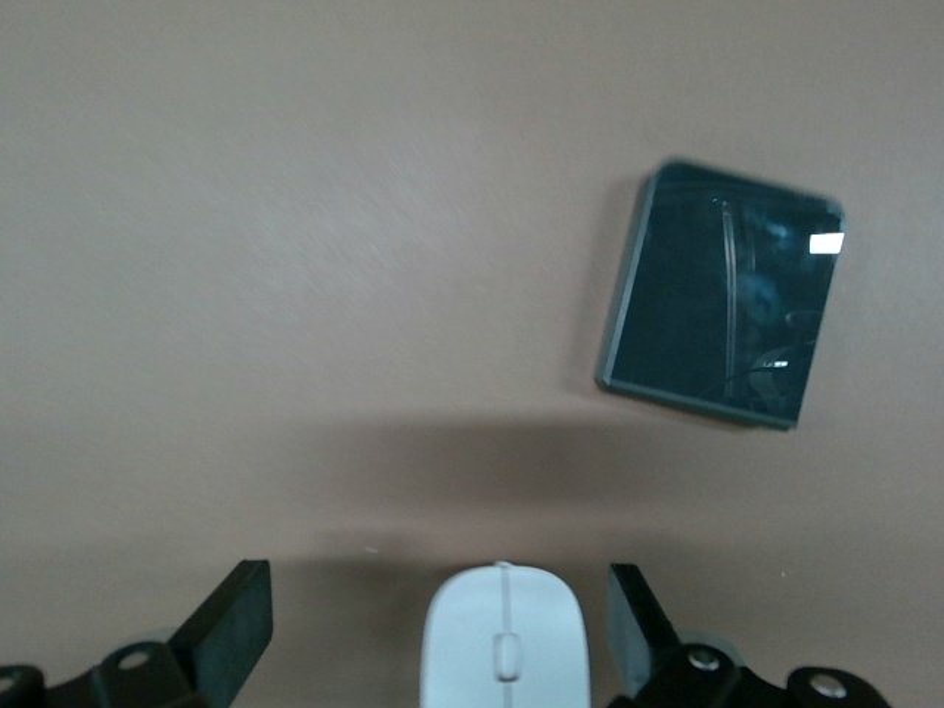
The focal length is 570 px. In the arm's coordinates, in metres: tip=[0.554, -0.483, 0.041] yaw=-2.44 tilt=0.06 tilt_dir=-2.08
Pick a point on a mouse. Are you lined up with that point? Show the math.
Mouse: pixel (506, 643)
Where the gripper would land: (442, 513)
Gap right in the image ~ 0.021 m
Gap up in the image ~ -0.034 m
Image right, in the arm's axes = (cos(yaw), sin(yaw)) = (cos(-2.44), sin(-2.44)) = (-0.764, -0.645)
Image up, in the arm's axes = (-sin(yaw), cos(yaw)) = (0.645, -0.764)
Move = gap right * image right + gap up * image up = 0.021 * (-0.764, -0.645) + (-0.034) * (0.645, -0.764) = (-0.038, 0.012) m
New position = tip + move = (0.554, -0.483) + (-0.038, 0.012) = (0.516, -0.471) m
Distance to move = sqrt((-0.038)**2 + 0.012**2) = 0.040 m
Lined up (within 0.02 m)? 0.040 >= 0.02, so no
